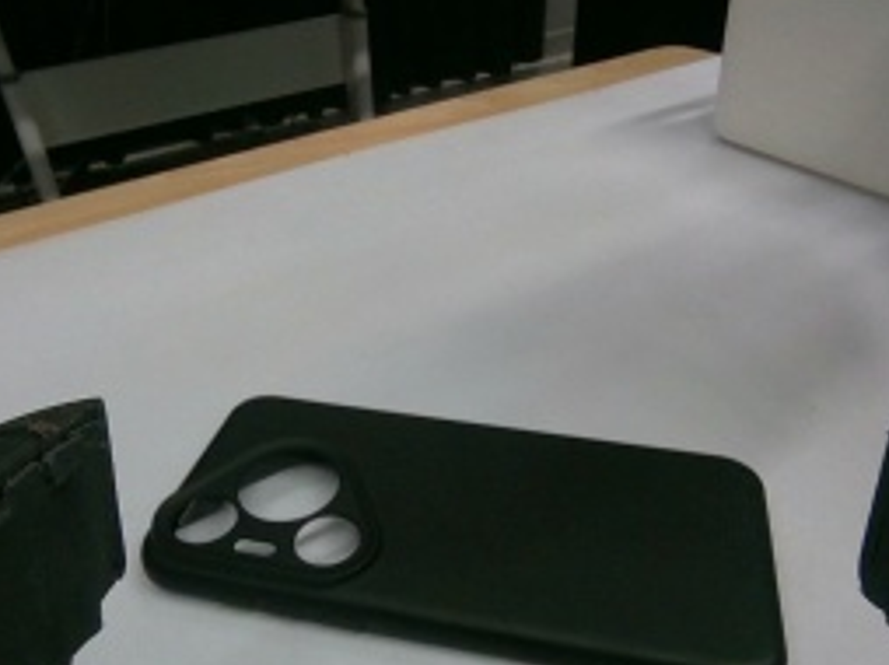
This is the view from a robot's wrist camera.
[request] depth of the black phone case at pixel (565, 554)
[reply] Approximately 19.8 centimetres.
